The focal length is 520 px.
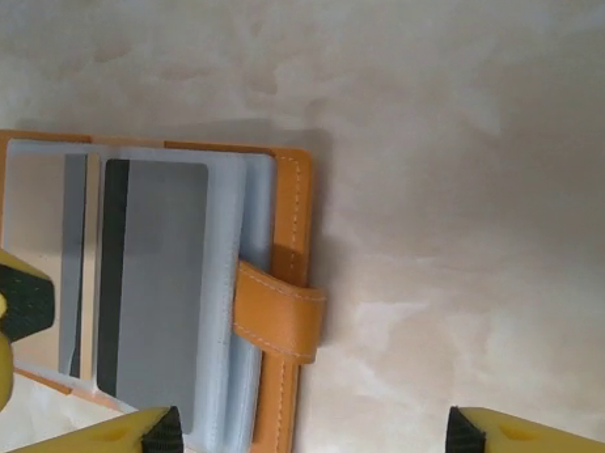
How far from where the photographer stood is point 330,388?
0.156 m

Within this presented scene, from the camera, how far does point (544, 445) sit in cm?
7.2

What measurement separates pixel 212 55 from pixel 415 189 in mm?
85

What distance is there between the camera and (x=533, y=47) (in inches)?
5.05

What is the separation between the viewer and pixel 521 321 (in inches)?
5.11

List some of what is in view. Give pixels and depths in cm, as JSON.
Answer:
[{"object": "card holder", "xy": [292, 214], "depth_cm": 15.1}]

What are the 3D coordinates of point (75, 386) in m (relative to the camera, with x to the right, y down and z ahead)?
(-0.087, 0.061, 0.196)

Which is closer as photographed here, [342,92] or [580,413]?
[580,413]

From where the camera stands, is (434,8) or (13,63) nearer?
(434,8)

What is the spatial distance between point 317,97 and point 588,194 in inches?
3.15

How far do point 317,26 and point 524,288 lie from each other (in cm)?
9.7

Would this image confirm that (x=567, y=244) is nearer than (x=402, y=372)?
Yes

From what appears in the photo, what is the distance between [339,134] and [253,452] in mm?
103

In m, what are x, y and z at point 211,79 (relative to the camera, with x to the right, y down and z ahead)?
(-0.031, -0.050, 0.177)

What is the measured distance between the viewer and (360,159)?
151 mm

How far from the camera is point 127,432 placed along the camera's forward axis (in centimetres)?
7.9

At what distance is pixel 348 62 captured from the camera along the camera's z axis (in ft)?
0.501

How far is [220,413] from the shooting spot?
0.160 metres
